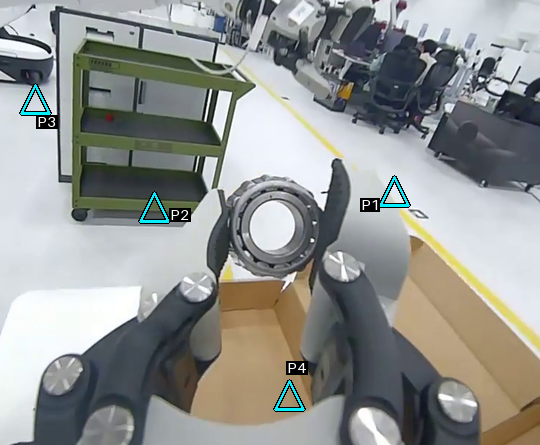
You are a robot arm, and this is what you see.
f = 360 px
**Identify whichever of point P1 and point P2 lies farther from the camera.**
Point P1

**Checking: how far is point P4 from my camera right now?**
~0.52 metres

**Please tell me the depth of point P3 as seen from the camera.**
~2.44 metres

